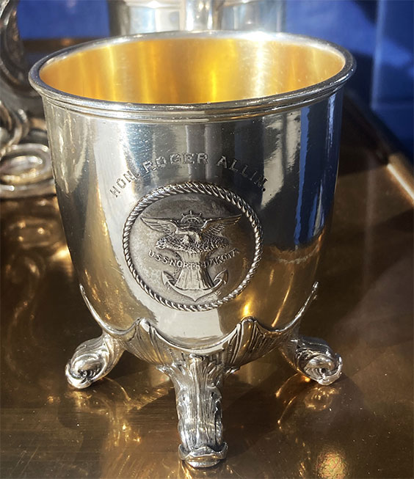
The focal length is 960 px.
Q: What's the minimum gripper opening that fits around the circular medallion emblem?
A: 3.2 centimetres
Q: What's the minimum gripper opening that fits around the silver punch cup located at (197, 205)?
A: 6.7 centimetres
Q: Determine whether the cup rim located at (200, 107) or the gilded cup interior is closer to the camera.
A: the cup rim
Q: What size is the cup rim located at (200, 107) along its longest edge?
A: 7.2 centimetres
Q: Please report the distance between the lens and the circular medallion emblem.
A: 22.5 centimetres
Q: The gilded cup interior: how long?
A: 9.2 centimetres
